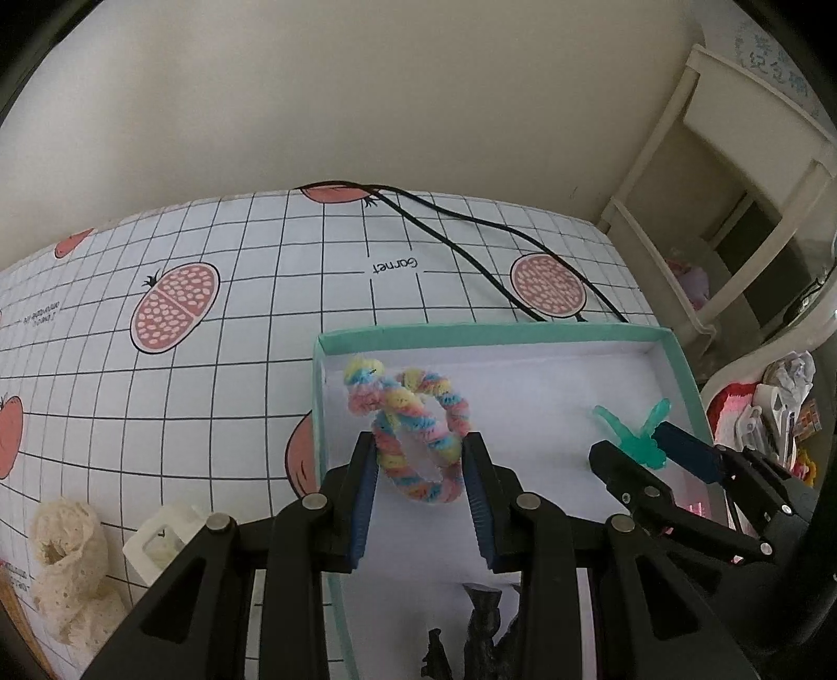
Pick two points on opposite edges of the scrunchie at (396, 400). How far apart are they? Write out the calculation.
Physical size ~ 4.4 cm
Edge pixels: (397, 487), (410, 369)
Size in the image = sqrt((410 - 397)**2 + (487 - 369)**2) = 119 px
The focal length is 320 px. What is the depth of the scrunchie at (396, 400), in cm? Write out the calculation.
Depth = focal length * physical size / size in the image = 320 * 4.4 / 119 = 11.8 cm
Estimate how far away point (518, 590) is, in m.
0.112
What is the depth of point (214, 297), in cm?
16.1
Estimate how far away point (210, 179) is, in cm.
25.4
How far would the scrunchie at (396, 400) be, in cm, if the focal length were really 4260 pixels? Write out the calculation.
Depth = focal length * physical size / size in the image = 4260 * 4.4 / 119 = 157.5 cm
